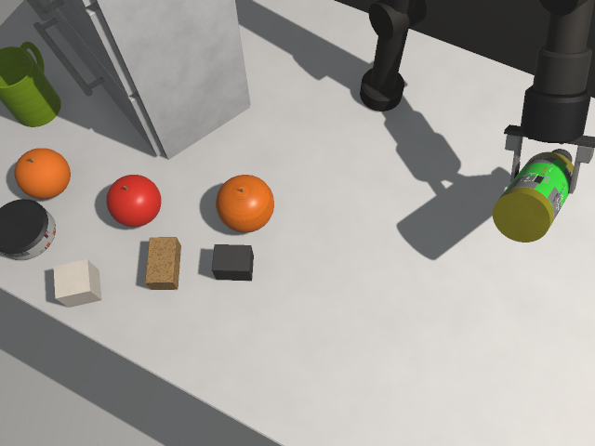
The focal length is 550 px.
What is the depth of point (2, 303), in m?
1.522
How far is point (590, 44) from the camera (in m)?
0.939
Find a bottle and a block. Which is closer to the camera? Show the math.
Bottle: pixel (535, 197), depth ≈ 60.5 cm
Block: pixel (232, 262), depth ≈ 74.9 cm
Comparison: 60.5 < 74.9
Closer: bottle
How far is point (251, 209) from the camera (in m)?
0.752
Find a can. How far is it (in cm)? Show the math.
Position in the image: (25, 229)
Edge pixels: (27, 199), (27, 258)
Size in the image = 258 − 199 = 59 px
Physical size ≈ 8.6 cm
Distance from the camera = focal length × physical size ÷ size in the image = 550 × 8.6 ÷ 59 = 80.2 cm
